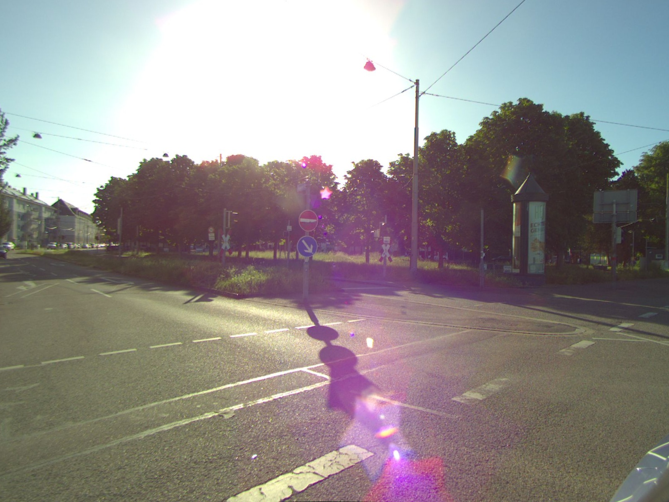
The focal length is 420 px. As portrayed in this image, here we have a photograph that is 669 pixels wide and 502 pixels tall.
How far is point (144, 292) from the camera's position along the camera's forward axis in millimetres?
13875

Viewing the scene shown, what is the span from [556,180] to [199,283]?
2479 cm

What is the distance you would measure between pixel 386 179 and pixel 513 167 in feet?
28.8

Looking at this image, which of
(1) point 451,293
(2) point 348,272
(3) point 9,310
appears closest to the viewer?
(3) point 9,310

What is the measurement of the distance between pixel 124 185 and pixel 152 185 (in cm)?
1914

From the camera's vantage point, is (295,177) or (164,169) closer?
(295,177)

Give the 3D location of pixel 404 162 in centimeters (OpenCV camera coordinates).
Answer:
(493, -601, 2922)

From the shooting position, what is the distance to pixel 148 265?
22934mm

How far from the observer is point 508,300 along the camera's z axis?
13.3 metres

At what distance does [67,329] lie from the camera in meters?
7.79

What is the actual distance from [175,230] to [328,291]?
134 feet

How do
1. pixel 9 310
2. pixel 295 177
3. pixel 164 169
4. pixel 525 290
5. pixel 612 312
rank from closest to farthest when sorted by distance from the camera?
pixel 9 310, pixel 612 312, pixel 525 290, pixel 295 177, pixel 164 169

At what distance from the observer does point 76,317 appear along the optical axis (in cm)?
900

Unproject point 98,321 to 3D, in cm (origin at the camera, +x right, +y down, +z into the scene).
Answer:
(-485, 140, 845)

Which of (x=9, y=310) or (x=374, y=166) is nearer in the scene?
(x=9, y=310)

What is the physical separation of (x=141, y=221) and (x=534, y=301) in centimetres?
5461

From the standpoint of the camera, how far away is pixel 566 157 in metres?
28.4

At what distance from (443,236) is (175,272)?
24965 mm

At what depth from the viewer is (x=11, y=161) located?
13.1 m

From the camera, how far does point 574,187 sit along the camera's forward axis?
33654 millimetres

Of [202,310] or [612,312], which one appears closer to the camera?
[202,310]

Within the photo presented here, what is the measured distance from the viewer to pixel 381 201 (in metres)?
28.7

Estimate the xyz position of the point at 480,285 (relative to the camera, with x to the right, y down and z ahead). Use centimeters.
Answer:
(672, 152, 1931)
